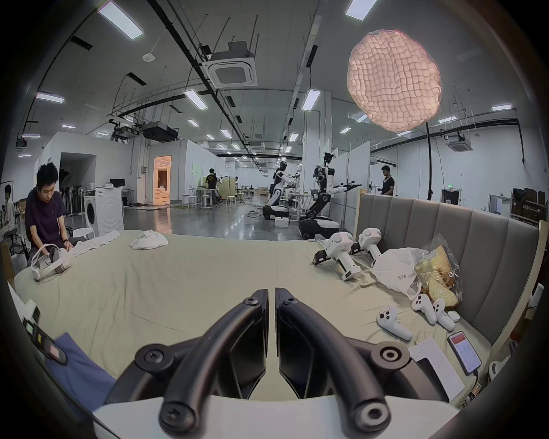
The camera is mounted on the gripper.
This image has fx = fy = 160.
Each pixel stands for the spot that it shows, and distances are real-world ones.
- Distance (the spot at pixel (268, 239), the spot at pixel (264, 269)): 2.0 meters
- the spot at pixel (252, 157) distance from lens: 7.0 meters
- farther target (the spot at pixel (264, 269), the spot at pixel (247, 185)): the spot at pixel (247, 185)
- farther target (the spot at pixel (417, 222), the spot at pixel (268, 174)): the spot at pixel (268, 174)
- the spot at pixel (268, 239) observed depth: 2.7 meters
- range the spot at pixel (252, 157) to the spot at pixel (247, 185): 1.3 meters
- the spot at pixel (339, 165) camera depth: 3.7 meters
